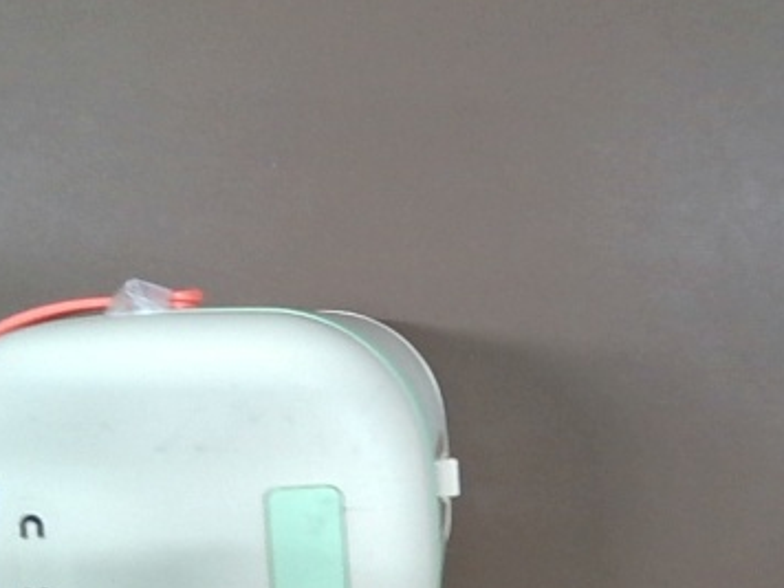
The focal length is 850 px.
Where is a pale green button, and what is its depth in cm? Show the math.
Location: (305, 531)
Edges: (270, 554), (345, 548)
Apparent size = sqrt((345 - 270)^2 + (554 - 548)^2) = 75 px
True size ≈ 2.5 cm
Depth = focal length * true size / apparent size = 850 * 2.5 / 75 = 28.3 cm
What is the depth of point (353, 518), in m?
0.287
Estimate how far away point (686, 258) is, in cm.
45.4
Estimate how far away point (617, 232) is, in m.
0.453
